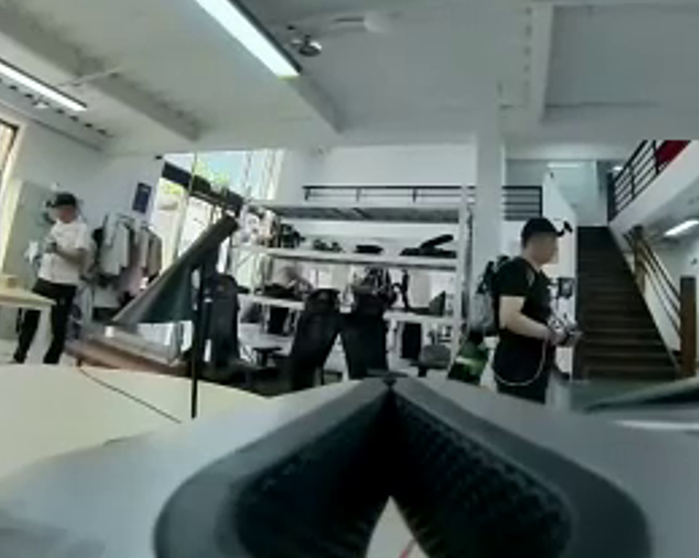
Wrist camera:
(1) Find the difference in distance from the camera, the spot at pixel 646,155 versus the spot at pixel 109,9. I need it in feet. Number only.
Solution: 6.6
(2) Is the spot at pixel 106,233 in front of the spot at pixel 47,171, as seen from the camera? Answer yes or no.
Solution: no
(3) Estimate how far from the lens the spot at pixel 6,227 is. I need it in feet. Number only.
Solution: 10.7
